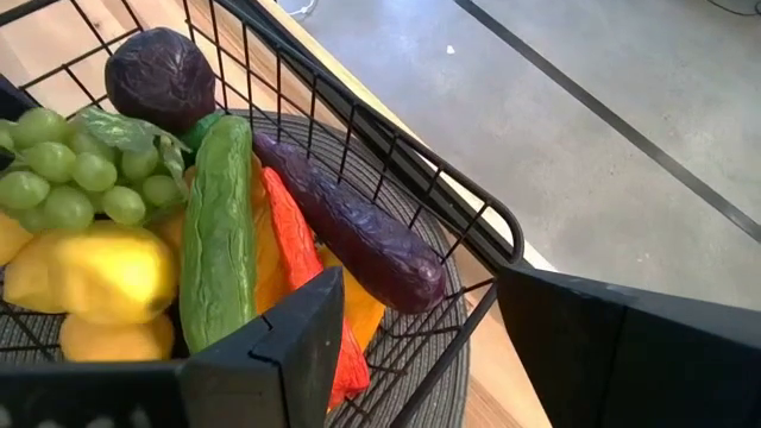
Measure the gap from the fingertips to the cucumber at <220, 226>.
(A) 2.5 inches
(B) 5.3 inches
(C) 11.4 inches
B
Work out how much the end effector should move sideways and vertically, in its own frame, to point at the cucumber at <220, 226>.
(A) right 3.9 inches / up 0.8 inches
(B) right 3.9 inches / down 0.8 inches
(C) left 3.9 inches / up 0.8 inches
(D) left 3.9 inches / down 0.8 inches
D
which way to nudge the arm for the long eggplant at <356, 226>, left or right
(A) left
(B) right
A
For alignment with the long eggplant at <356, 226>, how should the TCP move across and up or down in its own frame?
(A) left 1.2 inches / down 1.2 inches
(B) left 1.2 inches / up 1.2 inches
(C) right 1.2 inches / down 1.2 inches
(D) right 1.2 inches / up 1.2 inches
A
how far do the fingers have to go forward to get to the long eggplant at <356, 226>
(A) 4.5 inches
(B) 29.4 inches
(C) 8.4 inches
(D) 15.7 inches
A
